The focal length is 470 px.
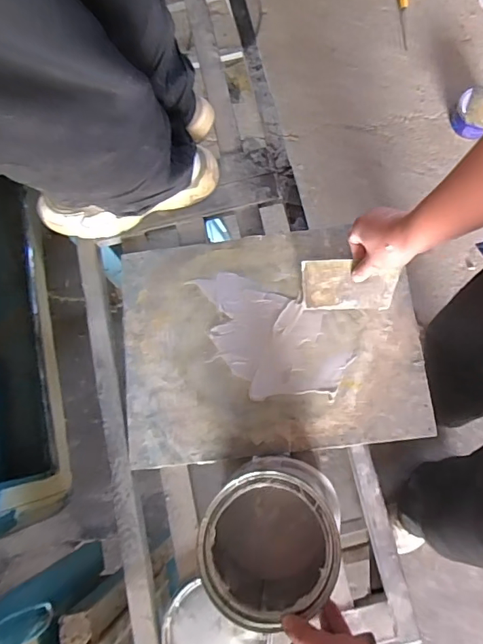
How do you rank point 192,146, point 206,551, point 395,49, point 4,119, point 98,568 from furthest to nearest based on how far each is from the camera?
1. point 395,49
2. point 98,568
3. point 192,146
4. point 206,551
5. point 4,119

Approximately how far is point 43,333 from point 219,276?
1.695ft

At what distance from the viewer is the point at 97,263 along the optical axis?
0.789 meters

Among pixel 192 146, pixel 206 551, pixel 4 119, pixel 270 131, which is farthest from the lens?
pixel 270 131

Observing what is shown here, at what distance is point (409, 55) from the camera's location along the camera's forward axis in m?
1.531

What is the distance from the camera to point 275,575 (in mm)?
660

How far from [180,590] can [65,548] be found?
0.903 meters

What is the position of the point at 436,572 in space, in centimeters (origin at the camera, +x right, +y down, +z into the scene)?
(52.5, 65.6, 129.3)

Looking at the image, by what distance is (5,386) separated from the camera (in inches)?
40.56

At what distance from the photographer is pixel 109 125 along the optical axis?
1.416 ft

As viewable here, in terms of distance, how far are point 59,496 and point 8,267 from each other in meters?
0.605

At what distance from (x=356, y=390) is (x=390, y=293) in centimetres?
14.9

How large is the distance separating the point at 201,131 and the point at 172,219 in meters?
0.154

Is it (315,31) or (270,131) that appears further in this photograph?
(315,31)

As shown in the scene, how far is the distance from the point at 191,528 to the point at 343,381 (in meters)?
0.301

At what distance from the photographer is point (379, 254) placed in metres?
0.604

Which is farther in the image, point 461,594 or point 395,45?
point 395,45

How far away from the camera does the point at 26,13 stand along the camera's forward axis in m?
0.276

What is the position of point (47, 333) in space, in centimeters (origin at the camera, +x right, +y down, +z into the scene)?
(-42.2, 1.8, 107.1)

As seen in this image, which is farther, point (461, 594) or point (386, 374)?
point (461, 594)

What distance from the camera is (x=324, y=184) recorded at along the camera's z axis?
4.867ft

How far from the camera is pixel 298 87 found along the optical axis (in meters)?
1.552

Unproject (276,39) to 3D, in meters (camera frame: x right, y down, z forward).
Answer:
(0.127, -1.020, 1.585)
